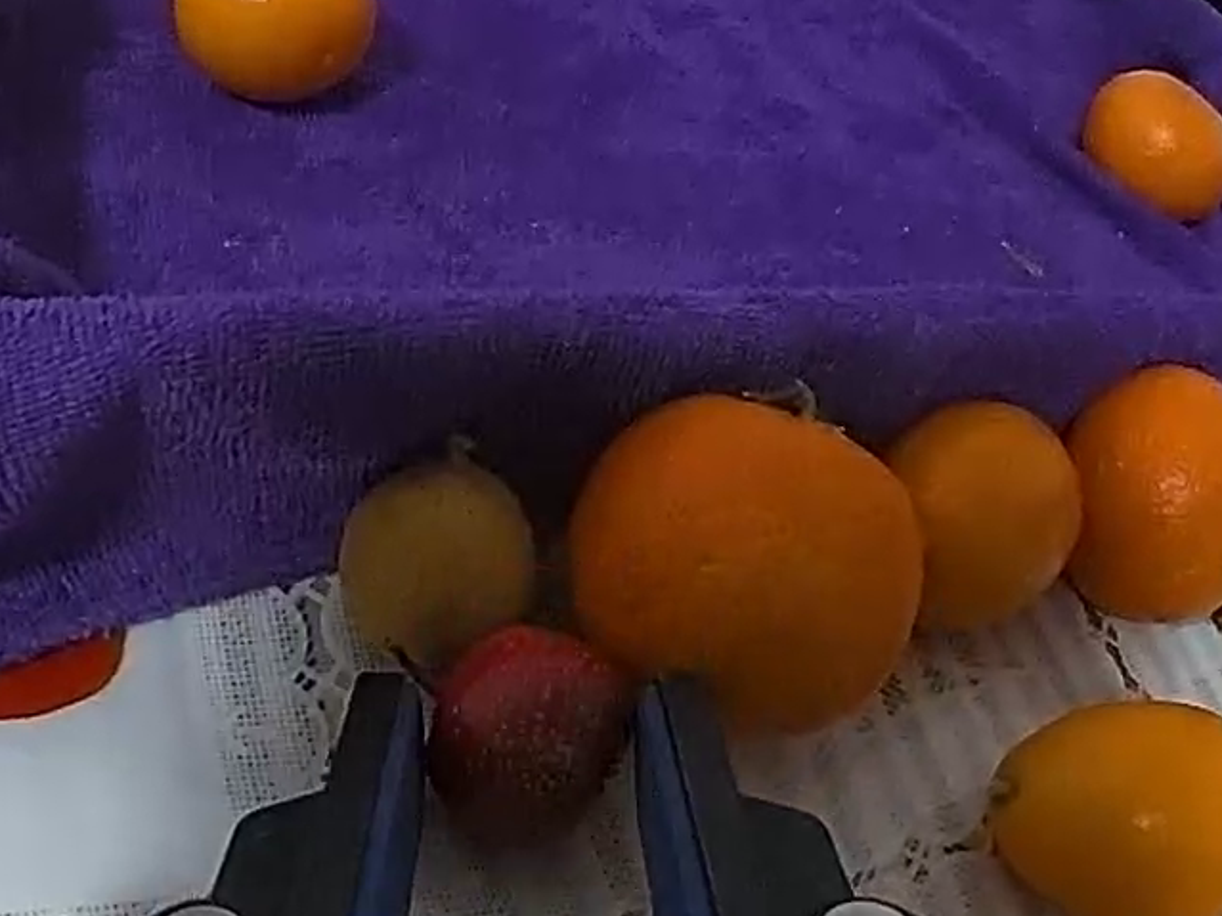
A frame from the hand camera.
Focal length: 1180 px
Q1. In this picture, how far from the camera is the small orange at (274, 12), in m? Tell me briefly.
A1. The small orange at (274, 12) lies at roughly 0.183 m from the camera.

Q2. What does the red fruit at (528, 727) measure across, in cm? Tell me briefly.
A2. The span of the red fruit at (528, 727) from edge to edge is 2.0 cm.

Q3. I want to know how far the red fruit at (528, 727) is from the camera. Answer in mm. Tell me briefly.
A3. In this image, the depth of the red fruit at (528, 727) is roughly 116 mm.

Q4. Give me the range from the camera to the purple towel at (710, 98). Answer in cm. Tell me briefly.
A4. Along the camera's viewing axis, the purple towel at (710, 98) is 23.7 cm out.

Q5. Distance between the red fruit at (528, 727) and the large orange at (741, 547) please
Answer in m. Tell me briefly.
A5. Straight-line distance, the red fruit at (528, 727) to the large orange at (741, 547): 0.029 m.

